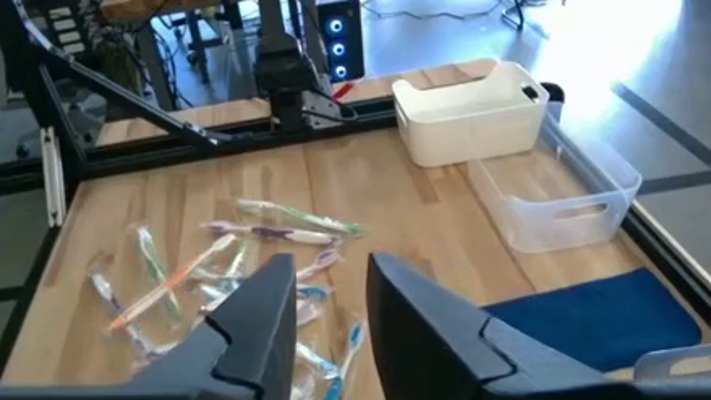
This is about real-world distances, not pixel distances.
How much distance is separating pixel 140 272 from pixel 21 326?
0.15 metres

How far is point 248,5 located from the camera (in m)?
1.77

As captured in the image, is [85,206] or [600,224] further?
[85,206]

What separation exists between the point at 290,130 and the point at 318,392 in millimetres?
462

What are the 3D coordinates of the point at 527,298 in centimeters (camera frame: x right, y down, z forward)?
(17.7, 10.3, 58.0)

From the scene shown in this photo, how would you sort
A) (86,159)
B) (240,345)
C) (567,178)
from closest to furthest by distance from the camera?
(240,345) → (567,178) → (86,159)

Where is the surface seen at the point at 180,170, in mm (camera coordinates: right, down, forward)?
(-281, -47, 819)

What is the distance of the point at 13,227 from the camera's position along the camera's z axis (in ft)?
6.84

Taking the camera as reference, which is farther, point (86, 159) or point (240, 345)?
point (86, 159)

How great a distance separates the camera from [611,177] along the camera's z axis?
671mm

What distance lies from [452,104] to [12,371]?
0.70m

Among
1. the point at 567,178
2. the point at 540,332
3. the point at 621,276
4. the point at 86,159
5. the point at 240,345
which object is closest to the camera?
the point at 240,345

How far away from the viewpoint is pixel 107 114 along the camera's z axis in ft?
3.16

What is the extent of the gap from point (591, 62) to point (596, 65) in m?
0.05

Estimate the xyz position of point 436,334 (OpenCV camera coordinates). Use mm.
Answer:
(11, 18, 74)

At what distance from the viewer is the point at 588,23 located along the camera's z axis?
10.246ft

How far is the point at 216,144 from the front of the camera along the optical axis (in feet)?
2.72

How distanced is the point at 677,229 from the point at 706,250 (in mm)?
108

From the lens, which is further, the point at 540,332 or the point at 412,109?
the point at 412,109

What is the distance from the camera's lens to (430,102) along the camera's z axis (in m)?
0.84

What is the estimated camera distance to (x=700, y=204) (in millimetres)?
1900

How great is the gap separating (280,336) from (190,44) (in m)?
3.19

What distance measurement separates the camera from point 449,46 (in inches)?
120.40
